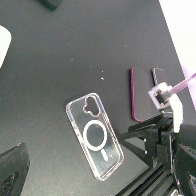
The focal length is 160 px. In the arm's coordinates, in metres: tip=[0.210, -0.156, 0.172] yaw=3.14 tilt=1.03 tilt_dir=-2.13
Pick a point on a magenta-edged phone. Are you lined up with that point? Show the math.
Magenta-edged phone: pixel (140, 99)
Where the gripper would land, going straight down: (20, 157)
Offset right in the picture ~ 0.273 m
Offset up in the picture ~ 0.152 m
Picture right, in the arm's axes = (cos(yaw), sin(yaw)) = (cos(3.14), sin(3.14)) = (-1.000, 0.002)
Picture up, in the arm's axes = (-sin(yaw), cos(yaw)) = (-0.002, -1.000)
Move = offset right * picture right + offset up * picture up = 0.273 * (-1.000, 0.002) + 0.152 * (-0.002, -1.000) = (-0.273, -0.151) m
New position = tip + move = (0.210, -0.156) + (-0.273, -0.151) = (-0.063, -0.307) m
Length of the move = sqrt((-0.273)**2 + (-0.151)**2) = 0.312 m
Lined up (within 0.02 m)? 0.312 >= 0.02, so no
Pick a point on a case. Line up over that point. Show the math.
Case: pixel (94, 134)
Where the gripper would land, going straight down: (20, 157)
Offset right in the picture ~ 0.123 m
Offset up in the picture ~ 0.043 m
Picture right, in the arm's axes = (cos(yaw), sin(yaw)) = (cos(3.14), sin(3.14)) = (-1.000, 0.002)
Picture up, in the arm's axes = (-sin(yaw), cos(yaw)) = (-0.002, -1.000)
Move = offset right * picture right + offset up * picture up = 0.123 * (-1.000, 0.002) + 0.043 * (-0.002, -1.000) = (-0.123, -0.043) m
New position = tip + move = (0.210, -0.156) + (-0.123, -0.043) = (0.087, -0.199) m
Length of the move = sqrt((-0.123)**2 + (-0.043)**2) = 0.130 m
Lined up already (within 0.02 m)? 0.130 >= 0.02, so no
